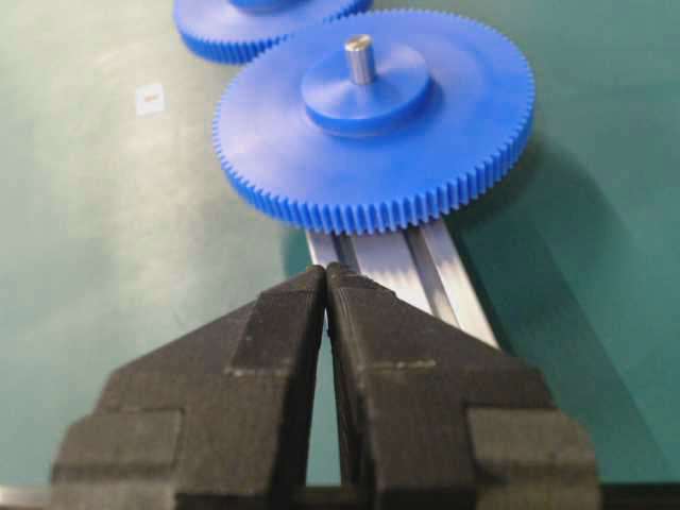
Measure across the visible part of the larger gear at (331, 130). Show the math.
Physical span ≈ 14.4 cm
Endpoints: (218, 153), (534, 90)
Span in pixels = √((534 - 218)² + (153 - 90)²) = 322 px
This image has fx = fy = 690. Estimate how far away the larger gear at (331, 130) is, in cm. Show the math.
Distance from the camera = focal length · physical span / span in pixels = 690 · 14.4 / 322 = 30.9 cm
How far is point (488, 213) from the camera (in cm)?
33.3
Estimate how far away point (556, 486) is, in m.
0.070
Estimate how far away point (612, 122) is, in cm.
35.9
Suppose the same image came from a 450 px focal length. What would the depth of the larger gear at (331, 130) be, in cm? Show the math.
Distance from the camera = focal length · physical span / span in pixels = 450 · 14.4 / 322 = 20.1 cm
